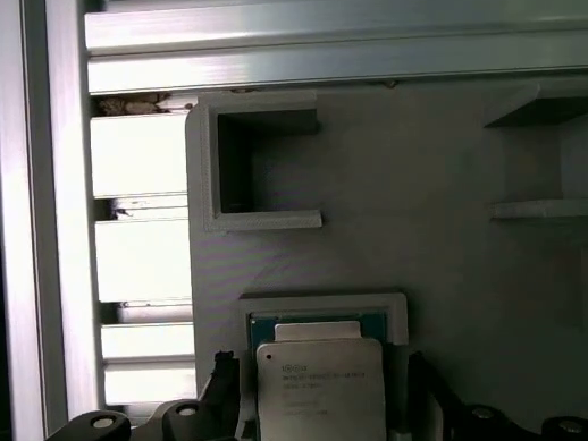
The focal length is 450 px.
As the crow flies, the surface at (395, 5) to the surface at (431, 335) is 0.123 m.
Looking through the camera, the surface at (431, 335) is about 0.161 m away.
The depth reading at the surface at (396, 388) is 0.152 m.
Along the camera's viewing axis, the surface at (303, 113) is 0.131 m out.
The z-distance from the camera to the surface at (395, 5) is 0.167 m.
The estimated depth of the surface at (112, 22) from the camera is 0.171 m.
